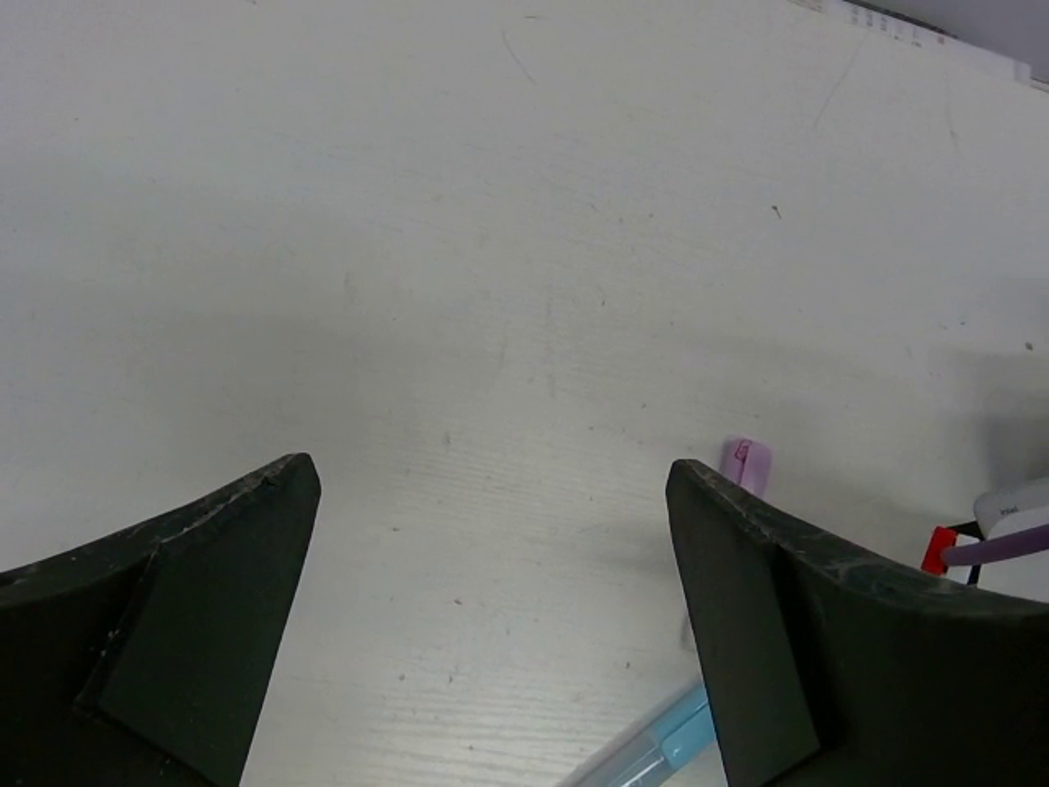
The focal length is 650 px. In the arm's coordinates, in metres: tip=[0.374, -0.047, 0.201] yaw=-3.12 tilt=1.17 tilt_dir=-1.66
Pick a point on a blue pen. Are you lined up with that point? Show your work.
Blue pen: pixel (649, 755)
Spot straight below the gripper: (408, 527)
Gap right in the image: about 0.121 m
Gap up in the image: about -0.107 m
Image right, in the arm's axes = (cos(yaw), sin(yaw)) = (cos(-3.12), sin(-3.12)) = (-1.000, -0.022)
Image up, in the arm's axes = (-sin(yaw), cos(yaw)) = (0.022, -1.000)
Move = gap right * image right + gap up * image up = 0.121 * (-1.000, -0.022) + (-0.107) * (0.022, -1.000) = (-0.123, 0.104) m
Target = tip + move = (0.374, -0.047) + (-0.123, 0.104) = (0.251, 0.057) m
Length of the move = sqrt((-0.123)^2 + 0.104^2) = 0.161 m
Lined up (within 0.02 m)? 0.161 >= 0.02, so no
